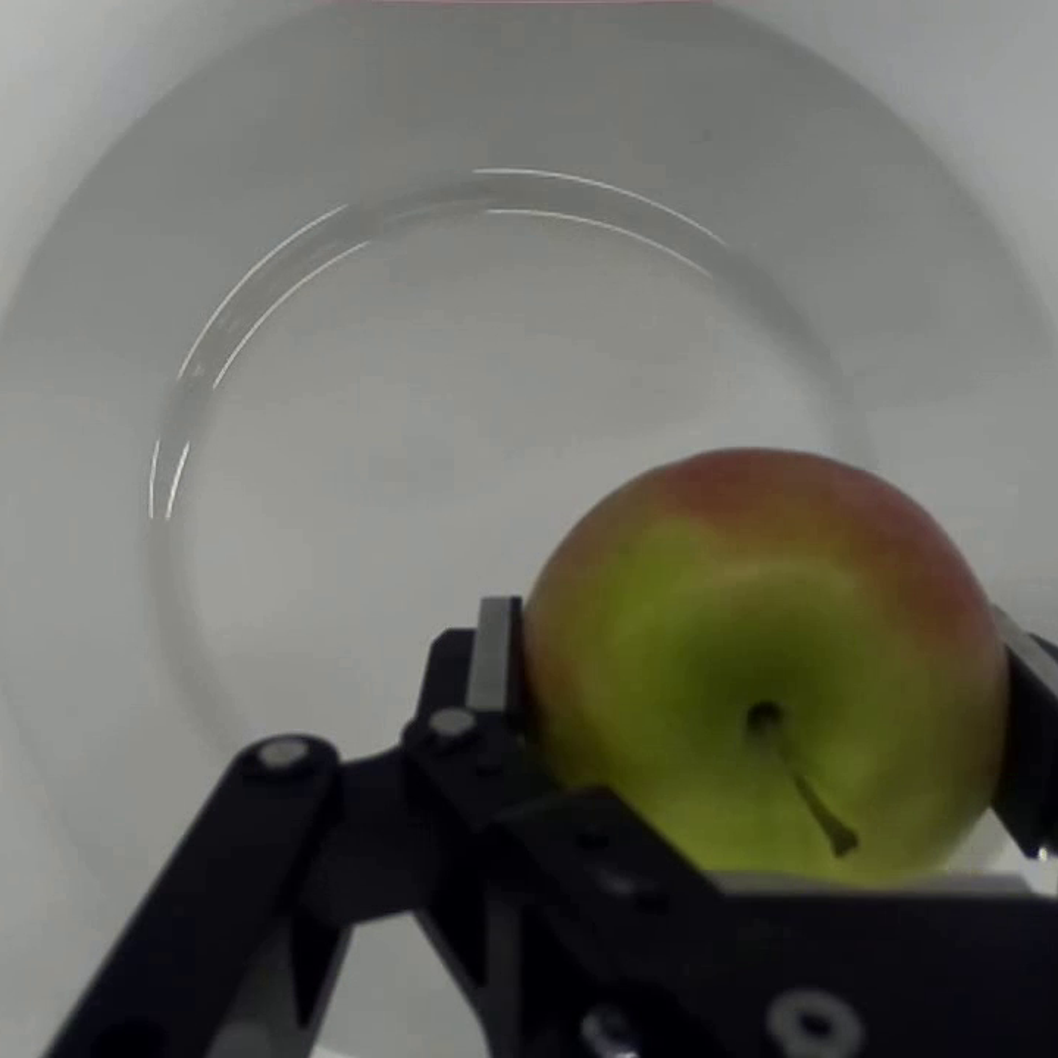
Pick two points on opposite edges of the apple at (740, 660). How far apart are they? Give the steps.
Actual size ≈ 6.6 cm
Opposite edges: (528, 638), (1007, 688)
Size in the image = √((1007 - 528)² + (688 - 638)²) = 482 px
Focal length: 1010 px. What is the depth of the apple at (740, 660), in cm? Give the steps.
Distance = focal length · actual size / size in the image = 1010 · 6.6 / 482 = 13.8 cm
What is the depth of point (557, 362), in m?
0.235
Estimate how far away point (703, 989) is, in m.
0.074
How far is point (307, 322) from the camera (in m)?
0.242
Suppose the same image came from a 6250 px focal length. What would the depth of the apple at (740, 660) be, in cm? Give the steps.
Distance = focal length · actual size / size in the image = 6250 · 6.6 / 482 = 85.6 cm
